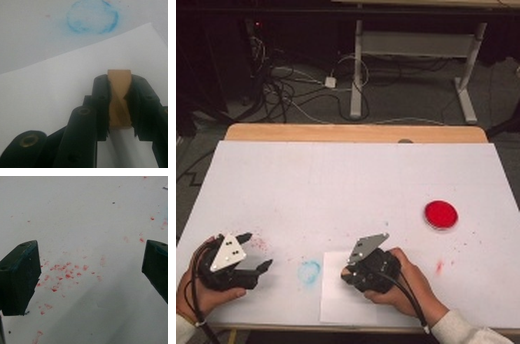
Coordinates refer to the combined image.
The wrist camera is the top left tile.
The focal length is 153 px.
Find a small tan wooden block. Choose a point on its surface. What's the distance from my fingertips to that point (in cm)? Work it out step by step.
Where the fingertips would meet: pixel (118, 92), depth ~ 11.2 cm
Small tan wooden block: pixel (119, 100), depth ~ 9.0 cm
Ahead = object depth - fingertip depth = 9.0 - 11.2 = -2.2 cm
Right of the fingertips ~ -0.1 cm
Down from the fingertips ~ 0.3 cm
Total distance = sqrt(ahead**2 + right**2 + down**2) = sqrt((-2.2)**2 + (-0.1)**2 + 0.3**2) = 2.2 cm
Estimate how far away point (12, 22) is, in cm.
14.2
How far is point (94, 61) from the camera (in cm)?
12.6
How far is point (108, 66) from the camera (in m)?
0.124
